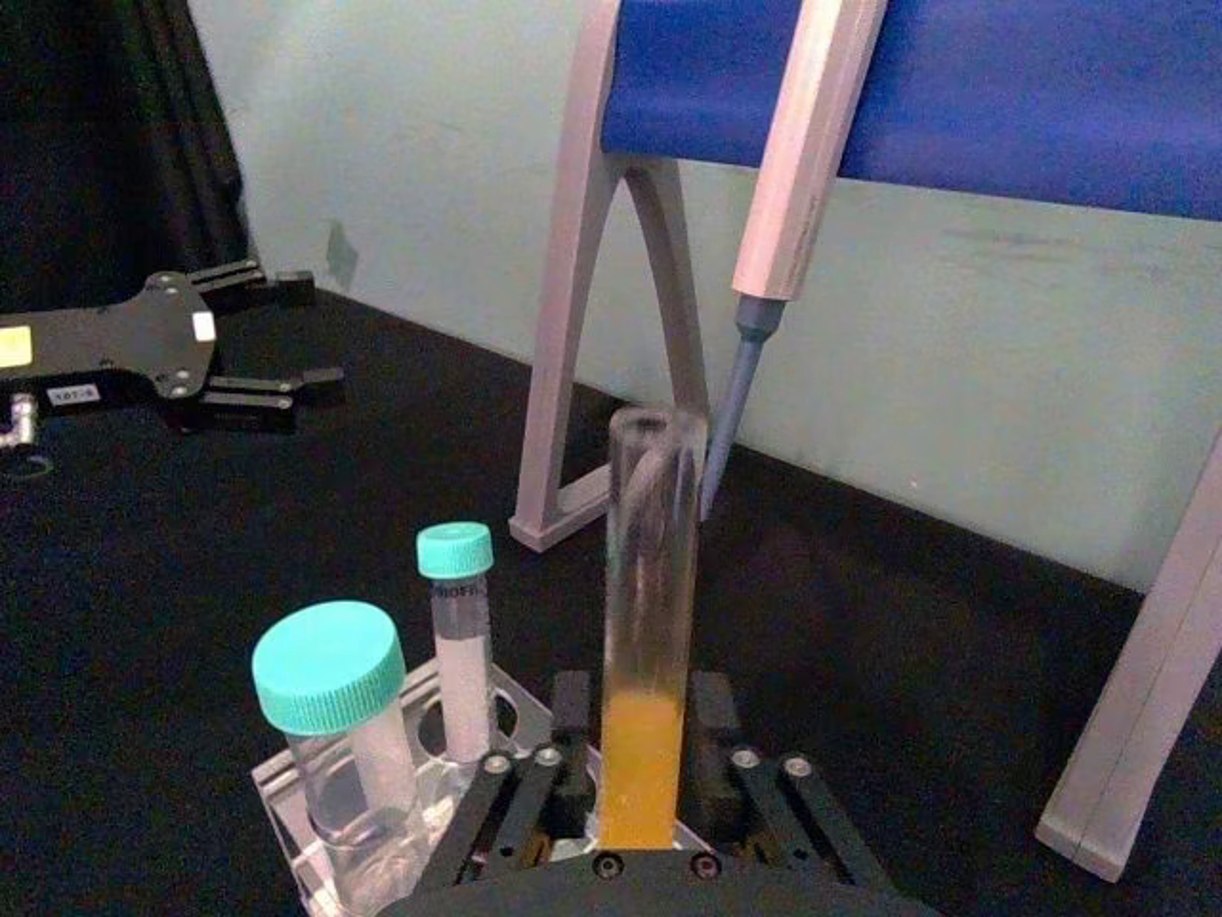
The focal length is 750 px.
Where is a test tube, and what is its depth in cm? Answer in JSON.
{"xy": [455, 549], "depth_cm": 21.3}
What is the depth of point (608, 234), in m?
0.54
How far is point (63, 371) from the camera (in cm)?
31.5
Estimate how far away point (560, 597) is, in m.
0.38
